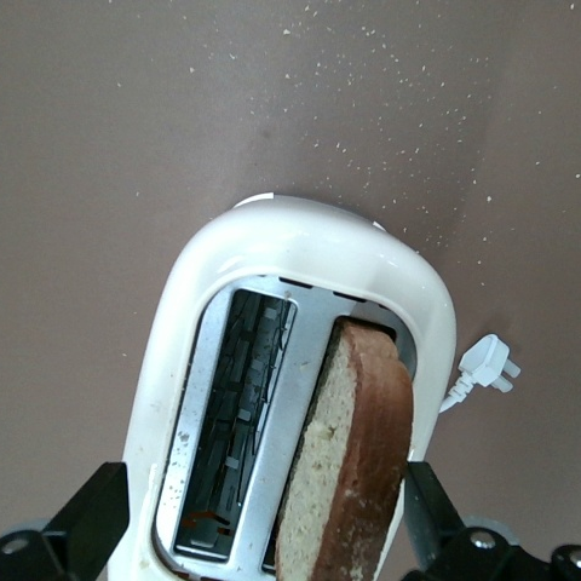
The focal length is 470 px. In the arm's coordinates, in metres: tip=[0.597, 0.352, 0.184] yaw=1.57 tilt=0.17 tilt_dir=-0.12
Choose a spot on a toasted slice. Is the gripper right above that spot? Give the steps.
Toasted slice: pixel (354, 450)
Where the gripper would land: (274, 422)
Offset right in the picture ≈ 0.028 m
Offset up in the picture ≈ 0.023 m (measured parallel to the ground, though from here the point appears below the landing spot)
Picture right, in the arm's axes = (cos(yaw), sin(yaw)) = (cos(1.57), sin(1.57)) = (0.001, 1.000)
Picture up, in the arm's axes = (-sin(yaw), cos(yaw)) = (-1.000, 0.001)
Move = offset right × picture right + offset up × picture up = 0.028 × (0.001, 1.000) + 0.023 × (-1.000, 0.001) = (-0.023, 0.028) m
Goal = tip + move = (0.597, 0.352) + (-0.023, 0.028) = (0.574, 0.380) m
Distance to move = √((-0.023)² + 0.028²) = 0.036 m
Lined up (within 0.02 m)? 0.036 ≥ 0.02, so no
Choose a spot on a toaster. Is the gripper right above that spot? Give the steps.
Toaster: pixel (259, 289)
Where the gripper would land: (274, 422)
Offset right in the picture ≈ -0.004 m
Offset up in the picture ≈ 0.058 m
Picture right, in the arm's axes = (cos(yaw), sin(yaw)) = (cos(1.57), sin(1.57)) = (0.001, 1.000)
Picture up, in the arm's axes = (-sin(yaw), cos(yaw)) = (-1.000, 0.001)
Move = offset right × picture right + offset up × picture up = -0.004 × (0.001, 1.000) + 0.058 × (-1.000, 0.001) = (-0.058, -0.004) m
Goal = tip + move = (0.597, 0.352) + (-0.058, -0.004) = (0.539, 0.348) m
Distance to move = √((-0.058)² + (-0.004)²) = 0.058 m
Lined up (within 0.02 m)? 0.058 ≥ 0.02, so no
